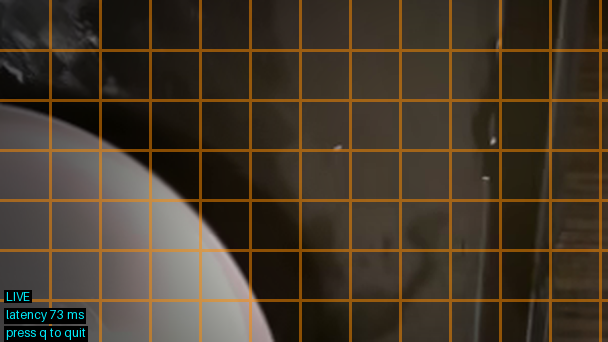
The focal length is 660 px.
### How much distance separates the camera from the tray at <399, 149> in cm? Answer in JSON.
{"result_cm": 18.3}

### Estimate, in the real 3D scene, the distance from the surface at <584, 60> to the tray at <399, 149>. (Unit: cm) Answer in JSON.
{"result_cm": 4.7}

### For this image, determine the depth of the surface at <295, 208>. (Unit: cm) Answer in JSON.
{"result_cm": 19.1}

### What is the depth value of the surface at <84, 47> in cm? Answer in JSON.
{"result_cm": 18.8}

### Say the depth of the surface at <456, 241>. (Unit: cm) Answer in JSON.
{"result_cm": 18.7}

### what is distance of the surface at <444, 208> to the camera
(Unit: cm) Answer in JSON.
{"result_cm": 18.5}

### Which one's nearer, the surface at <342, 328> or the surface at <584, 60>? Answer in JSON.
{"result": "surface at <584, 60>"}

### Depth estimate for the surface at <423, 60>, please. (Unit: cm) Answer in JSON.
{"result_cm": 17.6}

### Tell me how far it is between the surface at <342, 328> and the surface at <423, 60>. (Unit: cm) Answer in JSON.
{"result_cm": 8.0}

